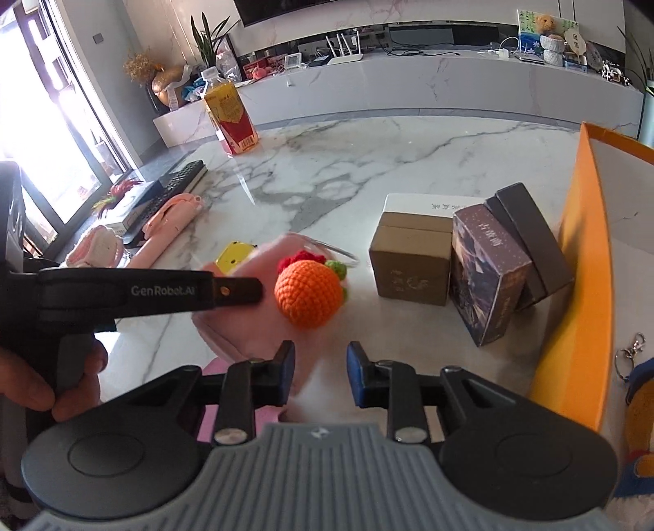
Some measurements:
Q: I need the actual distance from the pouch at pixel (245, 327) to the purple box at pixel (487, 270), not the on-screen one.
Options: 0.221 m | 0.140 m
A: 0.140 m
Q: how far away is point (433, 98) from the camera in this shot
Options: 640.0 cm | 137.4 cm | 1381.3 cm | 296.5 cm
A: 137.4 cm
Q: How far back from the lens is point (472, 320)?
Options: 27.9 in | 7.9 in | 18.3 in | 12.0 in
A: 7.9 in
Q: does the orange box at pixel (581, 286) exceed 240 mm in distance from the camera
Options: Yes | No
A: No
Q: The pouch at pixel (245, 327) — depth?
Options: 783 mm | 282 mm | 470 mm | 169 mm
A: 169 mm
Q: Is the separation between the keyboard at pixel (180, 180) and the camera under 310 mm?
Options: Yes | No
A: No
